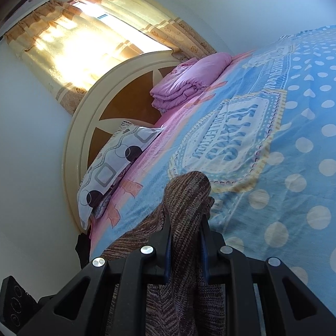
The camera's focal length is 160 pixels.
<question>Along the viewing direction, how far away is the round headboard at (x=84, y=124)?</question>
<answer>approx. 89.9 cm</answer>
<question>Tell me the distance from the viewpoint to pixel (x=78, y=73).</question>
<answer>approx. 86.6 cm</answer>
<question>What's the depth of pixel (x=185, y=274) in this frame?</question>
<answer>approx. 8.5 cm</answer>
